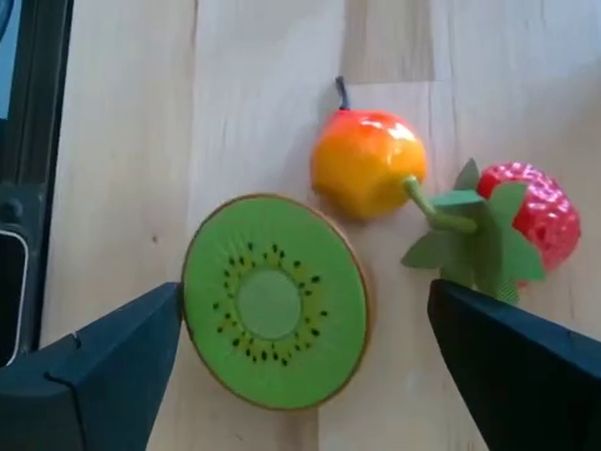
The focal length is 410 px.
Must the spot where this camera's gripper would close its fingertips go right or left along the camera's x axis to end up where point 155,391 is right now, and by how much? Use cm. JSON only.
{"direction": "left", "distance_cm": 3.5}

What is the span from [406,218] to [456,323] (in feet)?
0.134

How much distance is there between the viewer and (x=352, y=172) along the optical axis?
0.354 ft

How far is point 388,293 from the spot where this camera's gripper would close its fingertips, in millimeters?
28

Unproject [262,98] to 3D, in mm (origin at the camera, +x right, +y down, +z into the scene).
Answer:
(-13, -44, 138)

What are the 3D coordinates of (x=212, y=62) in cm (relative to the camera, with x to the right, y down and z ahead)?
(-3.2, -5.8, 14.2)

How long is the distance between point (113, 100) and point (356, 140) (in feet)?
0.306

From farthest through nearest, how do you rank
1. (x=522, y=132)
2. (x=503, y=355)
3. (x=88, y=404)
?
(x=522, y=132), (x=503, y=355), (x=88, y=404)

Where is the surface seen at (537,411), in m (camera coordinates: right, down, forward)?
(0.041, 0.032, 0.072)

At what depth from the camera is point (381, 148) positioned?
0.107 meters

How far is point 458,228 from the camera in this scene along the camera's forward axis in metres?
0.107

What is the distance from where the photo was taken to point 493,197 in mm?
100

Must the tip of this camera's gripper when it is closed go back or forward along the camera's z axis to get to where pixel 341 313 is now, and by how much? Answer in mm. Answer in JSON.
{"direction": "back", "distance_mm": 19}

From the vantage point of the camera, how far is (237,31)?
0.143m

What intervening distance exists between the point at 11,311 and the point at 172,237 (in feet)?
0.172

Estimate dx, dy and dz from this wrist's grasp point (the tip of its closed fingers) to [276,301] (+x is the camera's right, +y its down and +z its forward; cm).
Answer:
(-0.9, -0.1, -1.5)

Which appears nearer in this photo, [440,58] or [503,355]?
[503,355]

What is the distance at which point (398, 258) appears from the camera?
0.126 meters

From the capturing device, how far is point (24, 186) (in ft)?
0.448

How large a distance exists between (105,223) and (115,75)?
55 mm

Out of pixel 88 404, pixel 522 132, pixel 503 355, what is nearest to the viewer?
pixel 88 404

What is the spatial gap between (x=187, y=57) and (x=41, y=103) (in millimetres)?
58

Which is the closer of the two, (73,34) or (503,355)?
(503,355)

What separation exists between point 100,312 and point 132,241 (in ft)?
0.085

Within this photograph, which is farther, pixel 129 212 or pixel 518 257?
pixel 129 212

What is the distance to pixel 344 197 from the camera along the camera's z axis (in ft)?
0.368

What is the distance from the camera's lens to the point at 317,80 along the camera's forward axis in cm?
13.8
